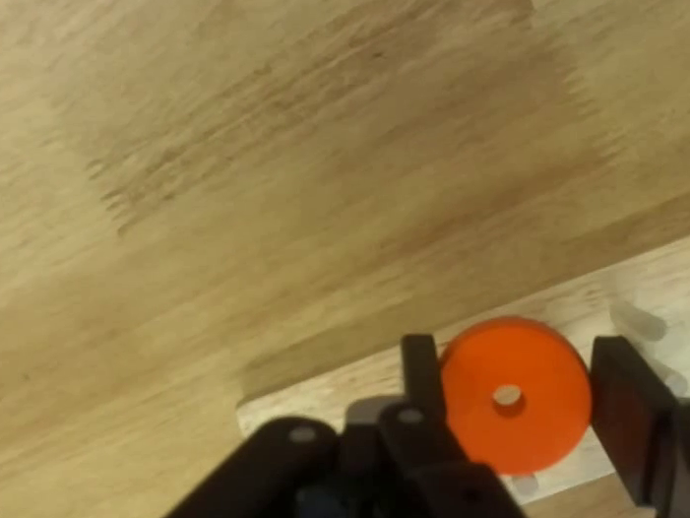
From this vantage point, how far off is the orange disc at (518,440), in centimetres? ~16.4 cm
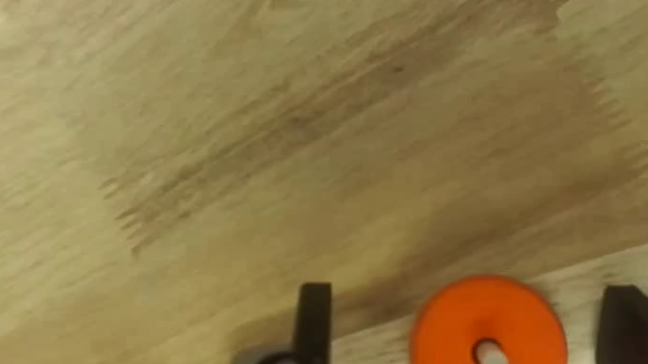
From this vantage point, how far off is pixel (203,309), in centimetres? ~19.1 cm
